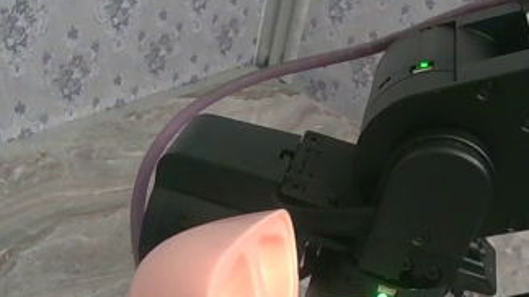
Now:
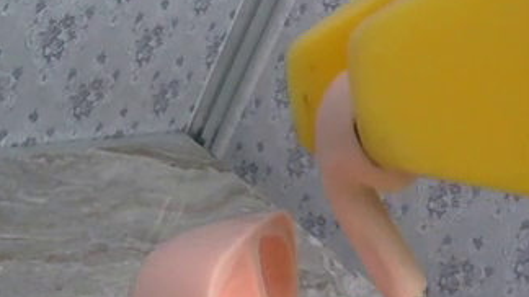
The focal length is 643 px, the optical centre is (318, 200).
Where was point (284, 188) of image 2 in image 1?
[353, 99]
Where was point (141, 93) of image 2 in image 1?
[205, 38]
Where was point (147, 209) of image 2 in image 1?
hidden
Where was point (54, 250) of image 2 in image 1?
hidden
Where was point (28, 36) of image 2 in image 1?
[96, 12]
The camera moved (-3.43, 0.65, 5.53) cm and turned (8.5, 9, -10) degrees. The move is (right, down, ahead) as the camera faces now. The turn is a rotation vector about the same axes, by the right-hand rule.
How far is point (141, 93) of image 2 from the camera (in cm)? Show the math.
In image 1: (205, 38)
Lens distortion: small
With the camera's turn undone = (205, 38) rotated by (-8.5, -9, 10) degrees = (125, 106)
Shift in x = 125 - 141 = -16 px
Pixels from centre = 125 - 318 = -193 px
Depth = (focal length * move right - pixels from centre * move ahead) / shift = (643 * (-3.43) - (-193) * 5.53) / (-16) = (-2205.49 - (-1067.29)) / (-16) = -1138.2 / (-16) = 71.1 cm
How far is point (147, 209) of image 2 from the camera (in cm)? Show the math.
In image 1: hidden, so can't triangulate
Depth: about 59.5 cm
